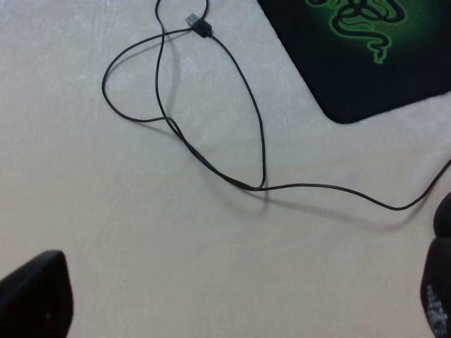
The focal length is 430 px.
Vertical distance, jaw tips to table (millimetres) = 210
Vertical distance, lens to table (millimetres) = 333
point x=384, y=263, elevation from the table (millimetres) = 0
